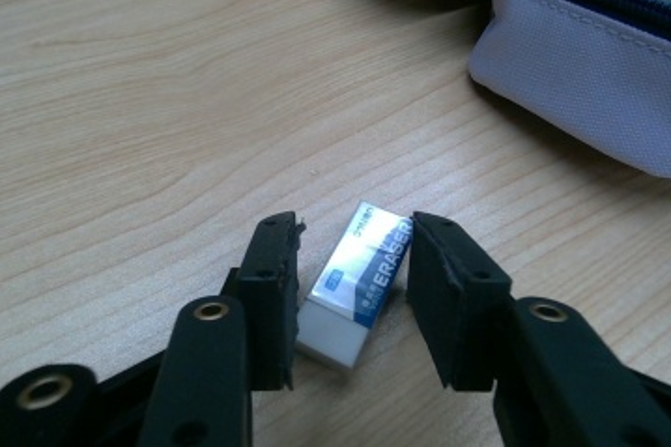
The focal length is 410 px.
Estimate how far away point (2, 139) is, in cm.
14.1
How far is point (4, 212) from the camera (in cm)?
12.5
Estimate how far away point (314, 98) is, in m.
0.153
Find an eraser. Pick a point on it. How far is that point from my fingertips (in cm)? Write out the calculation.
Where the fingertips would meet: at (348, 249), depth ≈ 11.4 cm
Eraser: at (344, 300), depth ≈ 9.4 cm
Ahead = object depth − fingertip depth = 9.4 − 11.4 = -2.0 cm
Right of the fingertips ≈ -0.2 cm
Down from the fingertips ≈ 1.0 cm
Distance = √(ahead² + right² + down²) = √((-2.0)² + (-0.2)² + 1.0²) = 2.2 cm
